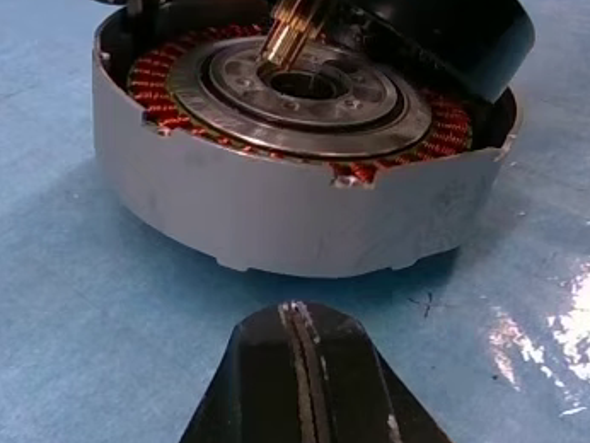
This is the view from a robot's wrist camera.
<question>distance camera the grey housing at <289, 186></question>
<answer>Maybe 11.9 centimetres.</answer>
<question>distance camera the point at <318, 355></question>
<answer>Maybe 7.9 centimetres.</answer>
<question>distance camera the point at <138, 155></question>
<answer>Maybe 12.5 centimetres.</answer>
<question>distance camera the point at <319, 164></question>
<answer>Maybe 12.3 centimetres.</answer>
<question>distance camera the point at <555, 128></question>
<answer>Maybe 20.1 centimetres.</answer>
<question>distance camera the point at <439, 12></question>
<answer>Maybe 11.3 centimetres.</answer>
